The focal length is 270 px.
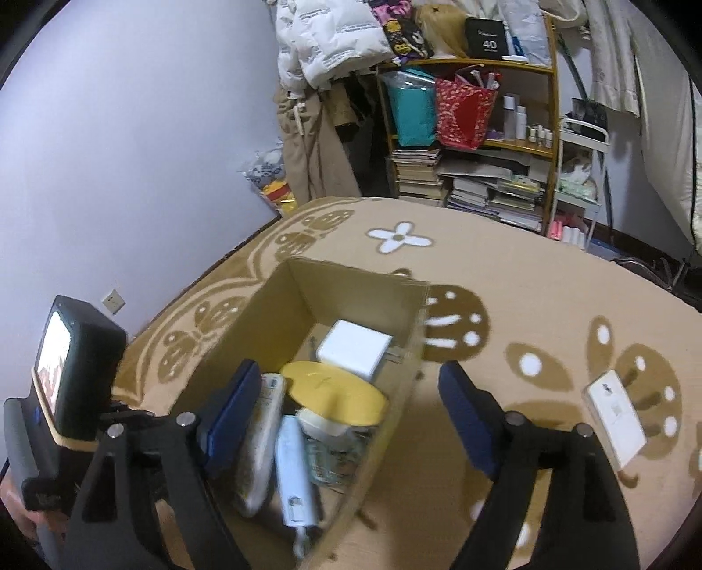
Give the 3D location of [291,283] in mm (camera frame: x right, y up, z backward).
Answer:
(-59, 9, -272)

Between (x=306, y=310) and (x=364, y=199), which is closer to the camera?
(x=306, y=310)

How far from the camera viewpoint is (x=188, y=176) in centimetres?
93.5

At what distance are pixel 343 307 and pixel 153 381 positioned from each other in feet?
1.06

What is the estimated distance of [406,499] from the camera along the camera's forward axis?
17.8cm

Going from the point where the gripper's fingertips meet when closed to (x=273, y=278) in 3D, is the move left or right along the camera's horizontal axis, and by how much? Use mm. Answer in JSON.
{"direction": "left", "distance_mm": 72}

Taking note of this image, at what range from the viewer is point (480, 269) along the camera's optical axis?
34.3cm

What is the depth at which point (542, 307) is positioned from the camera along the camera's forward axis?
0.28 metres

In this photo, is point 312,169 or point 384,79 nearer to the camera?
point 384,79

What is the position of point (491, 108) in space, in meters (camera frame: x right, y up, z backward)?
(0.473, 0.611, -0.655)

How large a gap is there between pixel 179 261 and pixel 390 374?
114.1 cm

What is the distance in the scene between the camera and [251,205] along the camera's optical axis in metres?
1.23

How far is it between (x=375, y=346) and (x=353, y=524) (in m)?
0.17

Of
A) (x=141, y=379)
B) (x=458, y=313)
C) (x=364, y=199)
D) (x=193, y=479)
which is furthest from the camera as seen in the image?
(x=364, y=199)

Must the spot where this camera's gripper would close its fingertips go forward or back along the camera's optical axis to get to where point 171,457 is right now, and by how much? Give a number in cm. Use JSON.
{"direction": "back", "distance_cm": 7.5}

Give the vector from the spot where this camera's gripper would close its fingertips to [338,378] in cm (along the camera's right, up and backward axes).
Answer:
(-1.1, -4.2, -10.8)

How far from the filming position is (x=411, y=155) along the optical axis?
973mm

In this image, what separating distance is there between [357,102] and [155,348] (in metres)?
1.18

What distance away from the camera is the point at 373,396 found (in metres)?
0.21

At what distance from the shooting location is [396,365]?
0.893ft

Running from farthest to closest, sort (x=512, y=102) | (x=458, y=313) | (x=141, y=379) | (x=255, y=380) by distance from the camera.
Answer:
(x=512, y=102) > (x=141, y=379) > (x=458, y=313) > (x=255, y=380)

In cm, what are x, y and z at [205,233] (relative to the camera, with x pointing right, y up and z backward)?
(-66.2, 26.8, -109.7)

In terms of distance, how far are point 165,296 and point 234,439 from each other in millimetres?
1246

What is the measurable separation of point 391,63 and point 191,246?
3.712 feet

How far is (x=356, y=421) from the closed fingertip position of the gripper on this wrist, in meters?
0.09

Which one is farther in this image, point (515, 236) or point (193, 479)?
point (515, 236)

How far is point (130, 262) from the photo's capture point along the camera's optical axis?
0.85 meters
